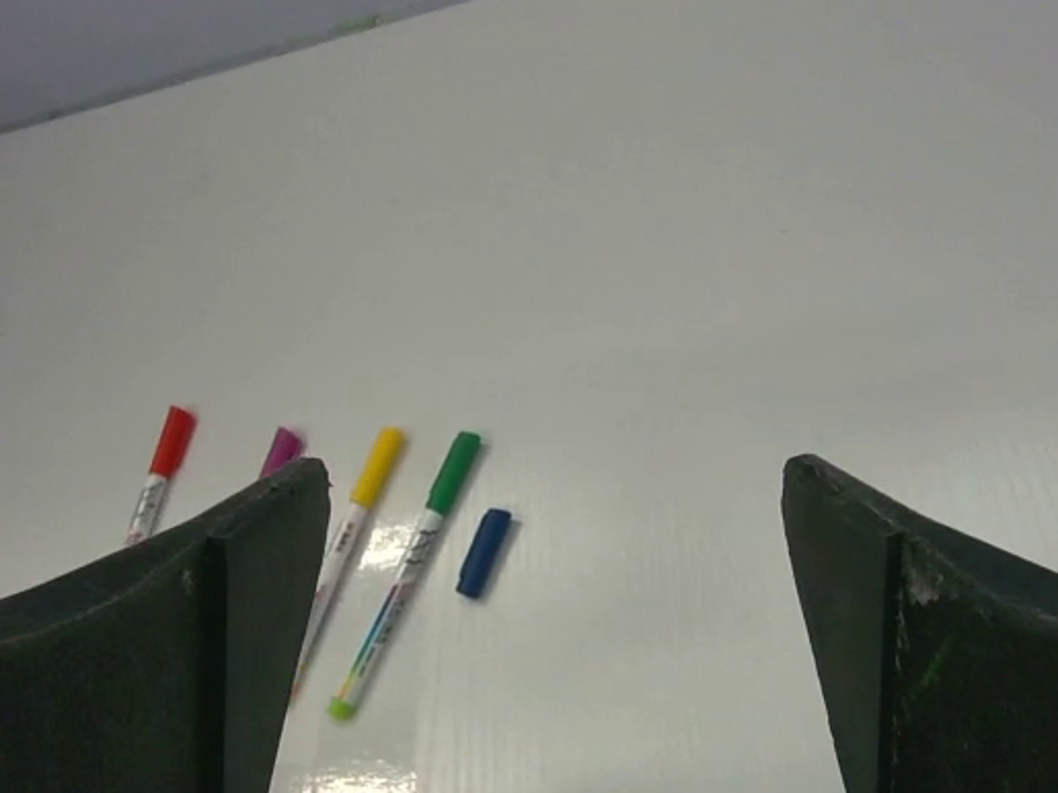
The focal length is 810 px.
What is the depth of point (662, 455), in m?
0.37
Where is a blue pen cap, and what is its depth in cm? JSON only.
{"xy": [494, 526], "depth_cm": 36.8}
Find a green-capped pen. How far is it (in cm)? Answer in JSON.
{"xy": [467, 444], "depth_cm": 39.2}
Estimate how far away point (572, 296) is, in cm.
42.2
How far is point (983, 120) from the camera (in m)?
0.39
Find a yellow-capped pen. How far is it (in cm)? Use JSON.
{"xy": [389, 444], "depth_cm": 40.7}
